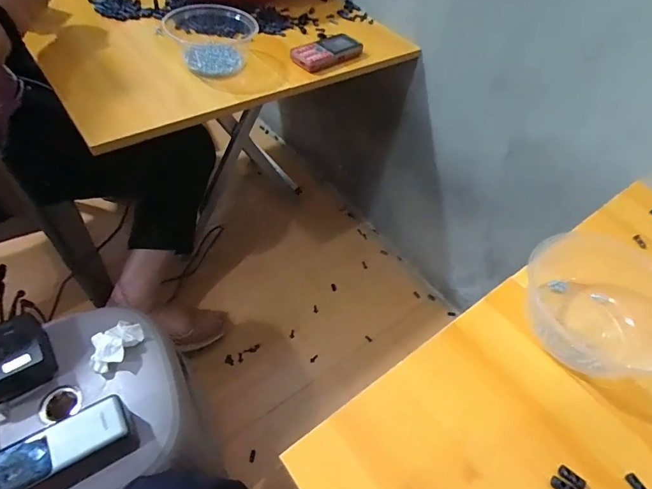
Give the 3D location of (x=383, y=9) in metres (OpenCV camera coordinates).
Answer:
(0.111, -0.452, 0.780)

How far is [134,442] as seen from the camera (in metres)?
0.443

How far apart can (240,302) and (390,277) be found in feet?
1.208

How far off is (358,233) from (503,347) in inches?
29.37

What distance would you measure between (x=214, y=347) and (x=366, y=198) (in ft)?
1.851

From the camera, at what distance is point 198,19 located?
2.221 ft

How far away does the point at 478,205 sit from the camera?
0.810 metres

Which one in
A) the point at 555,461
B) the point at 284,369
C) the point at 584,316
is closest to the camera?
the point at 555,461

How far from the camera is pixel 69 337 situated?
21.24 inches

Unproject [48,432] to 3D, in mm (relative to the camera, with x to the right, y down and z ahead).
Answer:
(-281, 190, 410)

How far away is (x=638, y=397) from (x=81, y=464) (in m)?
0.527

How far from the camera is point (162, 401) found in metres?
0.487

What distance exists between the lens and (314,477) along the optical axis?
0.941 ft

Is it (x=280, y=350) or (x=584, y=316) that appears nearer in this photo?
(x=584, y=316)

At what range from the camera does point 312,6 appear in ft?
2.580

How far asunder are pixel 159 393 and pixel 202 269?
1.504ft

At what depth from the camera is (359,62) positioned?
0.698 metres

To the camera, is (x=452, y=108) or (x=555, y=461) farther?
(x=452, y=108)

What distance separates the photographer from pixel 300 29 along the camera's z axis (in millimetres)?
732

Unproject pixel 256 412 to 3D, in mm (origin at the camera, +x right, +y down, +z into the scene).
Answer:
(-131, 318, 770)

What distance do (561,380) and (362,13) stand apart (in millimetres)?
731

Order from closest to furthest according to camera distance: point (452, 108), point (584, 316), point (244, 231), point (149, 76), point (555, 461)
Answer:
point (555, 461)
point (584, 316)
point (149, 76)
point (452, 108)
point (244, 231)

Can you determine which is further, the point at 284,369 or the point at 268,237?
the point at 268,237
